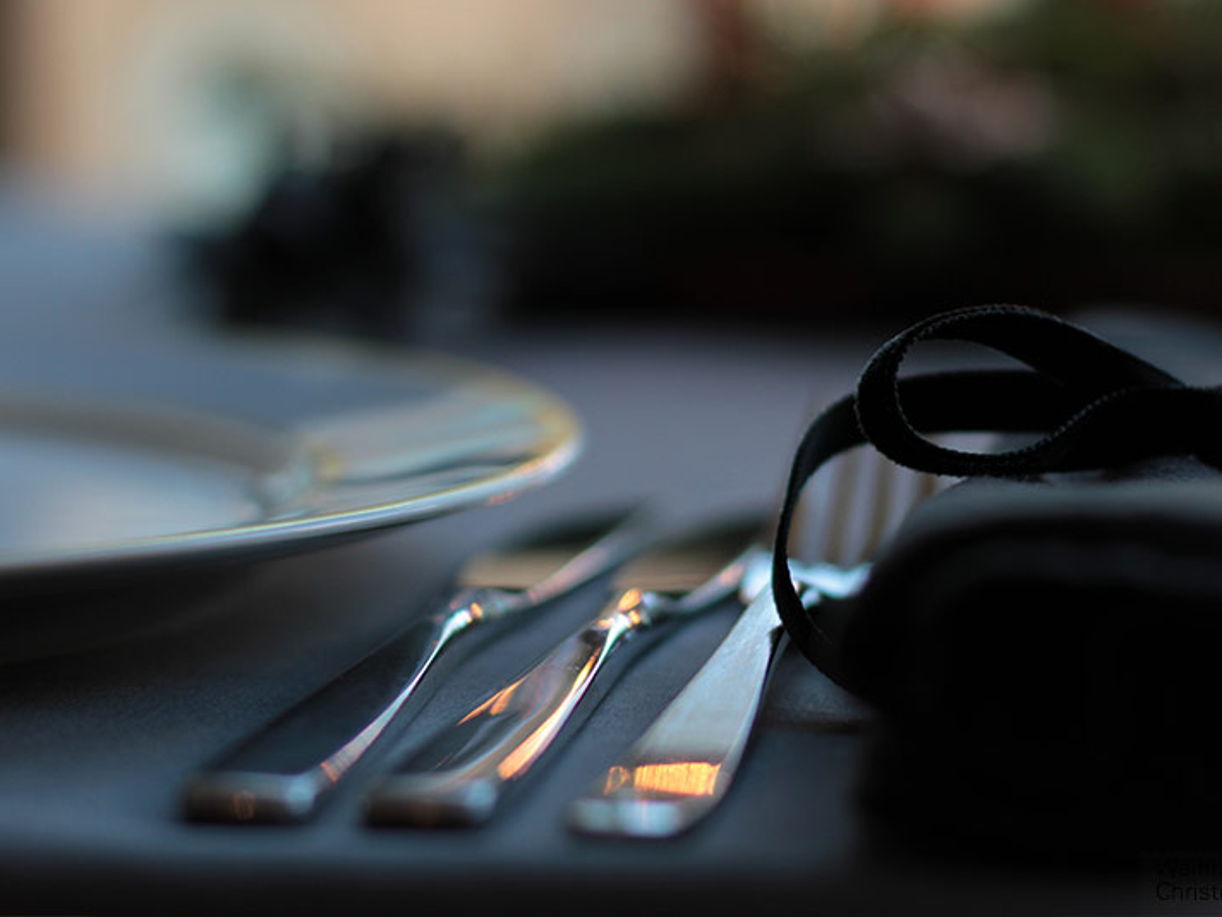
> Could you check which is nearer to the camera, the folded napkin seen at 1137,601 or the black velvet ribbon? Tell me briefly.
Should be the folded napkin.
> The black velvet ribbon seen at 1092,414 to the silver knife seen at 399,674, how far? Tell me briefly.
roughly 11.9 centimetres
